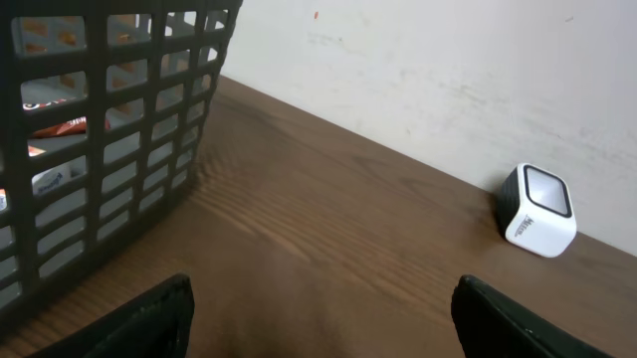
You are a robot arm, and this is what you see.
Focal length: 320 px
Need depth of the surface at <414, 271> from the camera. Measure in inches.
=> 14.3
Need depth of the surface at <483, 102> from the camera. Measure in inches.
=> 21.1
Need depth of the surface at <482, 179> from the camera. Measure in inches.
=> 23.5
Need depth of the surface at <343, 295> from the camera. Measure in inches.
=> 11.9
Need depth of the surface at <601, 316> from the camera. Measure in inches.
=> 16.1
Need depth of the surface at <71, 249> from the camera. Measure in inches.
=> 8.0
